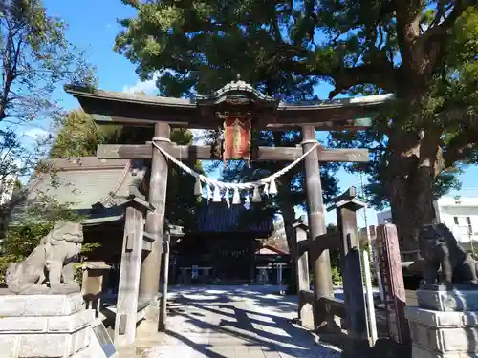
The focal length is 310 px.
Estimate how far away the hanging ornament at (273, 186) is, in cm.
737.5
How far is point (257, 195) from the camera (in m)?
7.270
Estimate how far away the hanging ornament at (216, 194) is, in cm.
721.1
